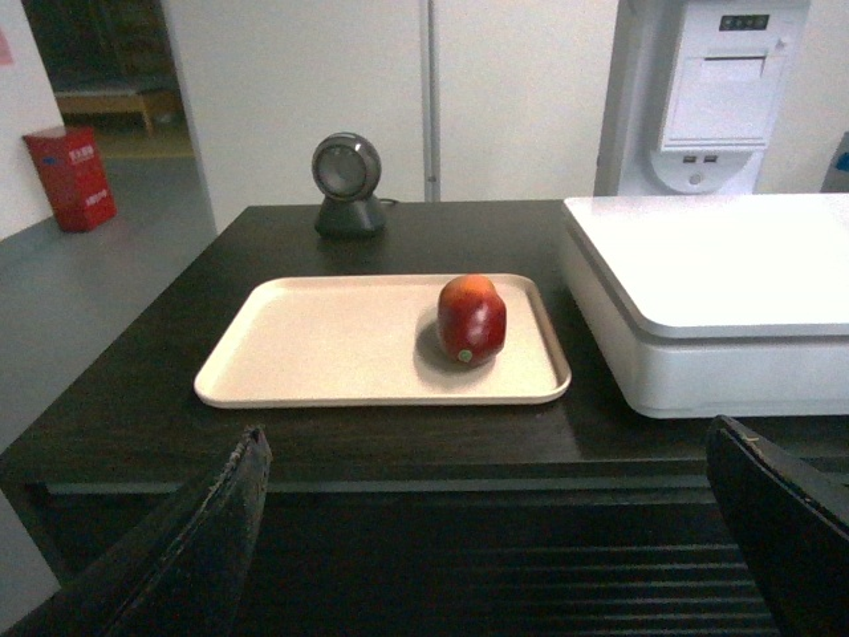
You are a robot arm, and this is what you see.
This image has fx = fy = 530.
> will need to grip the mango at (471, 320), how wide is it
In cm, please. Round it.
Around 6 centimeters, I'd say.
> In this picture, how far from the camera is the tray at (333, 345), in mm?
Approximately 488 millimeters.
